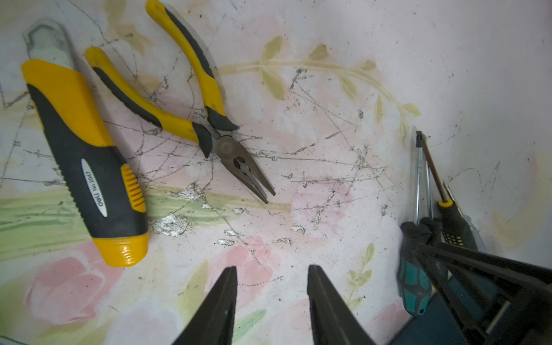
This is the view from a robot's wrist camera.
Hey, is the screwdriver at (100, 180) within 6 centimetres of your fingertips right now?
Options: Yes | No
No
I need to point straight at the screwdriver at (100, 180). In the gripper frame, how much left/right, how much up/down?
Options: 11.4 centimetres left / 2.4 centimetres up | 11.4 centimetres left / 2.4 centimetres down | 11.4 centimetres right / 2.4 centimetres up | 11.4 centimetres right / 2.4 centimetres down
11.4 centimetres left / 2.4 centimetres up
